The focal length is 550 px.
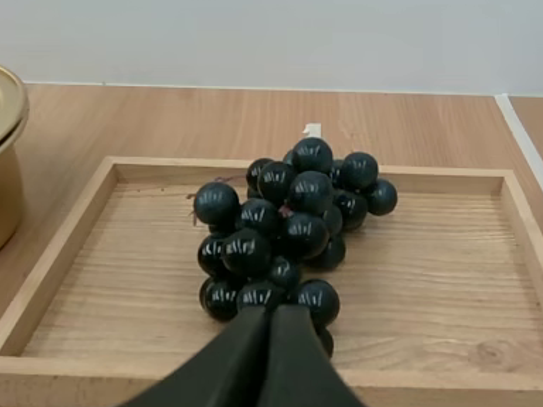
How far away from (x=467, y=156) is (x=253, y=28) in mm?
204

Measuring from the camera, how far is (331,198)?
0.261 meters

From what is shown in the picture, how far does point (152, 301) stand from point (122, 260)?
3.7 cm

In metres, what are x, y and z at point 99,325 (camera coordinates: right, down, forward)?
(-0.081, 0.058, 0.276)

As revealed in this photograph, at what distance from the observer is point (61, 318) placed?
28.0 centimetres

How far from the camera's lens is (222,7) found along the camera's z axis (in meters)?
0.448

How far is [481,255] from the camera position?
29.9 cm

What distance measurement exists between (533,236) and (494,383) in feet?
0.336

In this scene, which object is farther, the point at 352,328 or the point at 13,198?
the point at 13,198

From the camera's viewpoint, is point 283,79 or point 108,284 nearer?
point 108,284

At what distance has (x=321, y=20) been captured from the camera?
44.5cm

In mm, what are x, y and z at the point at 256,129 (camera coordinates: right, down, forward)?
(-11, -59, 435)

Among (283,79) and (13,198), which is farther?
(283,79)

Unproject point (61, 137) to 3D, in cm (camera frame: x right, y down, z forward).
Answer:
(-15.8, -5.0, 43.4)

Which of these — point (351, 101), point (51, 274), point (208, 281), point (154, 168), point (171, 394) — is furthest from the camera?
point (351, 101)

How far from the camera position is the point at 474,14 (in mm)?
426

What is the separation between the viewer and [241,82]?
489 mm

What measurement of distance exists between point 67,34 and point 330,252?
329mm

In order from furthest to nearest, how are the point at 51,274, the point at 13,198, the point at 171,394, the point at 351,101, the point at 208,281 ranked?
the point at 351,101, the point at 13,198, the point at 51,274, the point at 208,281, the point at 171,394

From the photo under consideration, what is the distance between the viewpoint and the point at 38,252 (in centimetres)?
33.3

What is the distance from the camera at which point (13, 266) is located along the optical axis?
1.063ft

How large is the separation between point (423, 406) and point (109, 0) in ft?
1.282

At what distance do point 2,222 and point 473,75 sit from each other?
372 mm
